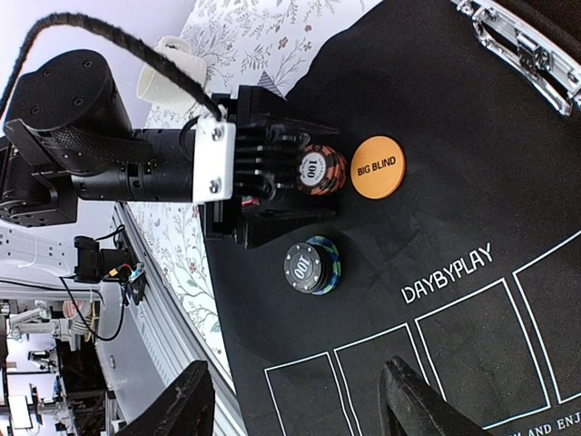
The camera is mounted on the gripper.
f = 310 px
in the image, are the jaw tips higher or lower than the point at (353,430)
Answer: Higher.
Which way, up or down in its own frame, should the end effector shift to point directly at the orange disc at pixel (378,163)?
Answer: Up.
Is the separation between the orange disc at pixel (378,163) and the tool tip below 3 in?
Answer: No.
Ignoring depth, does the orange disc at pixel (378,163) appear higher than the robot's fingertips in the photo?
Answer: Yes.
